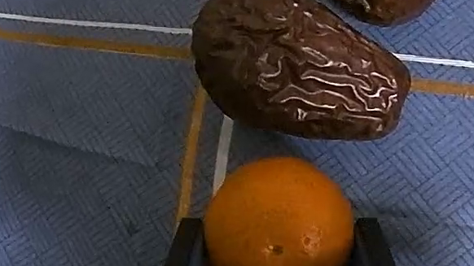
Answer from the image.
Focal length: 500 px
Input: Robot gripper fingers open to 2cm: is the wrinkled brown fruit at column 278, row 61 too wide to fit between them? Return a boolean.
Output: True
Input: In screen terms, is the orange at column 278, row 222 up or down from the wrinkled brown fruit at column 278, row 61?
Output: Down
